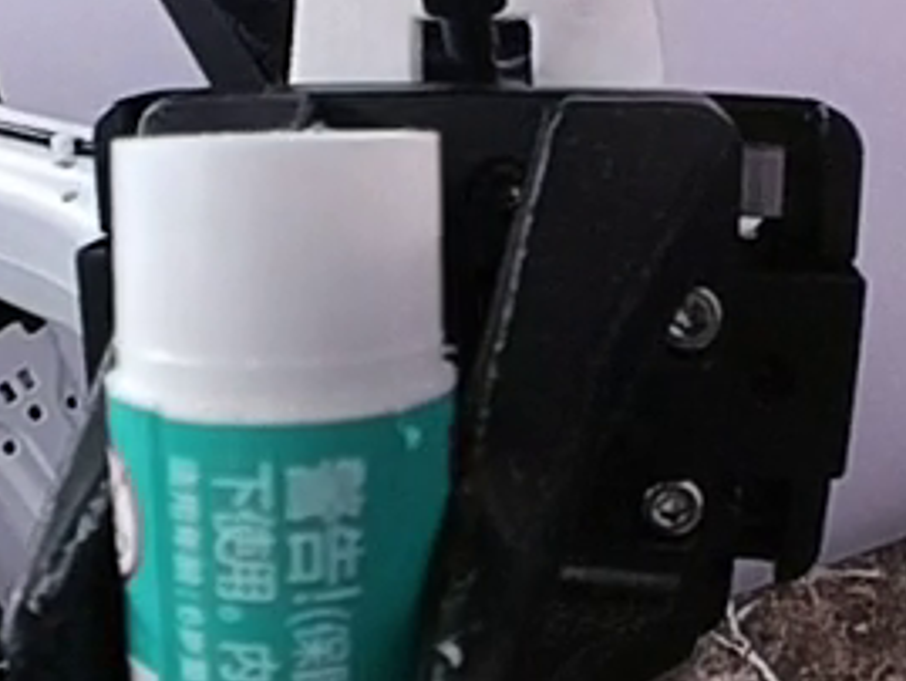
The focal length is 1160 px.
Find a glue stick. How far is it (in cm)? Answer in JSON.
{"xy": [277, 379], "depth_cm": 6.7}
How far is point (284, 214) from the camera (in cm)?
6.6
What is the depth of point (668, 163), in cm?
10.8
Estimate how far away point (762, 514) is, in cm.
13.5
